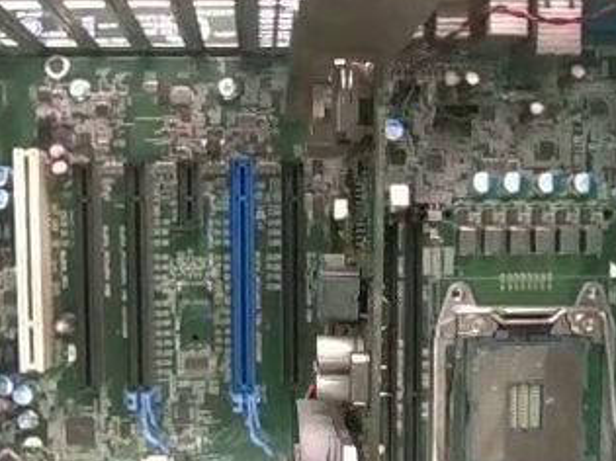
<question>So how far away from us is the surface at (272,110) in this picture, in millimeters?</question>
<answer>roughly 313 mm</answer>
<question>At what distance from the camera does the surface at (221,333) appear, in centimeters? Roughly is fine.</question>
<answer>roughly 31 cm</answer>
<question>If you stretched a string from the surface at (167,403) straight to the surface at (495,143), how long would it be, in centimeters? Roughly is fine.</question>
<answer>roughly 17 cm</answer>
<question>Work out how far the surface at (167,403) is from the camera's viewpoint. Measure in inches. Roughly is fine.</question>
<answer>roughly 12 in</answer>
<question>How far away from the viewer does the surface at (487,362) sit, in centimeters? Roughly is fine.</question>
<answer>roughly 31 cm</answer>
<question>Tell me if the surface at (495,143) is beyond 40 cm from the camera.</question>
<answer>no</answer>
